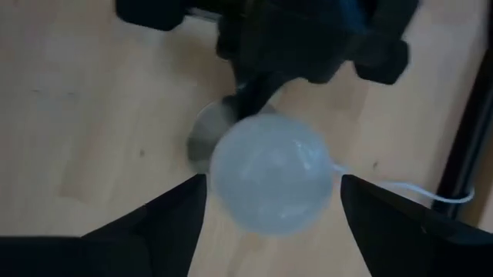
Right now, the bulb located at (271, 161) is 0.6 in from the gripper tips.
